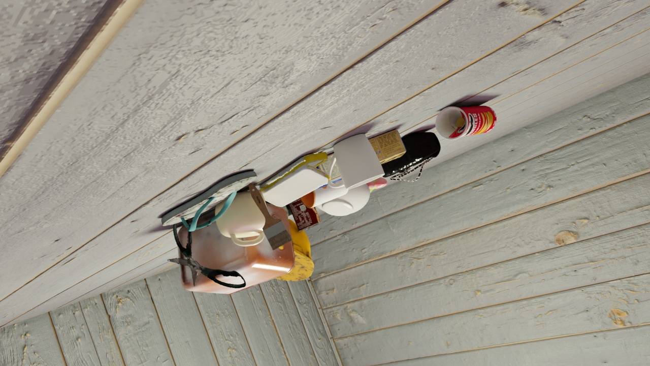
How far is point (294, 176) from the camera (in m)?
0.938
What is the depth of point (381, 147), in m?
0.981
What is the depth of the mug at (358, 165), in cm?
91.5
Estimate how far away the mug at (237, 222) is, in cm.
99.3
